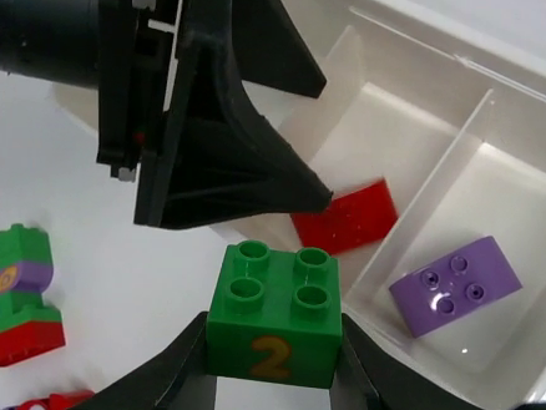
From the image, the width of the green brick seen at (273, 328) is estimated at 3.1 centimetres.
Looking at the purple lego seen at (466, 279) and the green brick seen at (273, 328), the one further back is the purple lego.
The real-world width of the purple lego seen at (466, 279) is close to 3.1 centimetres.
The actual length of the purple lego seen at (466, 279) is close to 6.1 centimetres.
